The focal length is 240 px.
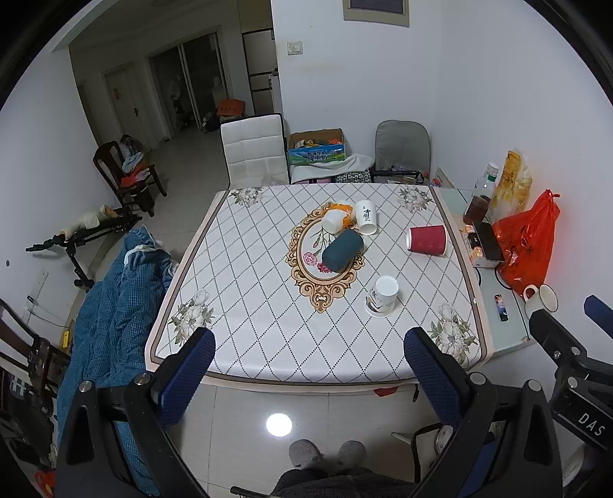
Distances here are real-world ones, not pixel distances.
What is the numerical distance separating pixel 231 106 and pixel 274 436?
4.462 meters

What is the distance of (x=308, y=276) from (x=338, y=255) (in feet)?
0.318

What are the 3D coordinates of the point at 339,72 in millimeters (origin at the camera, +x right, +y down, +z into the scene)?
(191, -1132, 1082)

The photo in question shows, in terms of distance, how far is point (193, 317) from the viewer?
1.823 ft

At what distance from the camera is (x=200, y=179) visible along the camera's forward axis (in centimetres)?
249.5

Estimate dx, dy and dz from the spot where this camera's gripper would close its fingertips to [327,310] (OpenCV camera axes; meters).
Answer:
(0.047, 0.084, 0.415)

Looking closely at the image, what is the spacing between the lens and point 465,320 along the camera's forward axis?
0.477 metres

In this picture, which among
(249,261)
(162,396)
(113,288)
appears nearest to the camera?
(162,396)

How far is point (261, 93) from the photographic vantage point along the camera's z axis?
3.351 metres

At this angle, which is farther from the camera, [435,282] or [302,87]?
[302,87]

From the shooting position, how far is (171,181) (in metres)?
2.578

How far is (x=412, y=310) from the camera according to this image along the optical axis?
519mm

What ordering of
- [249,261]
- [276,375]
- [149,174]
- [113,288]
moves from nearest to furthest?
1. [276,375]
2. [249,261]
3. [113,288]
4. [149,174]

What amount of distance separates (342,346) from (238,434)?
89.2cm

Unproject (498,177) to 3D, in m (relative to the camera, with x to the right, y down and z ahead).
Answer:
(0.775, -0.337, 0.677)

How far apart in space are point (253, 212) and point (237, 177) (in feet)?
2.708

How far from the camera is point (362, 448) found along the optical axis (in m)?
0.812

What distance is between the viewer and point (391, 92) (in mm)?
1131

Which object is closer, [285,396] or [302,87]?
[285,396]

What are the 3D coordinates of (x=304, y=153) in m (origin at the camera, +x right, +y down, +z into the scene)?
(-0.025, -0.641, 1.319)

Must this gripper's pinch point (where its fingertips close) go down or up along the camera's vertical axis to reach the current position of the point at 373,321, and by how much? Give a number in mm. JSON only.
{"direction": "down", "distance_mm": 106}

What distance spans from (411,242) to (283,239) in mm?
373

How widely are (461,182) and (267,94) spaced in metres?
3.759

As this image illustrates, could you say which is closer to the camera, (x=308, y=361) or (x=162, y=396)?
(x=162, y=396)

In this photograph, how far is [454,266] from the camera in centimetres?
58.4

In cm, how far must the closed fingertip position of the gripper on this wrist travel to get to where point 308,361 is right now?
38.6

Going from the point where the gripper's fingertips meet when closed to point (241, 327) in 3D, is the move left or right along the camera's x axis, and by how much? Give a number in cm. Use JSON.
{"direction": "left", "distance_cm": 16.1}
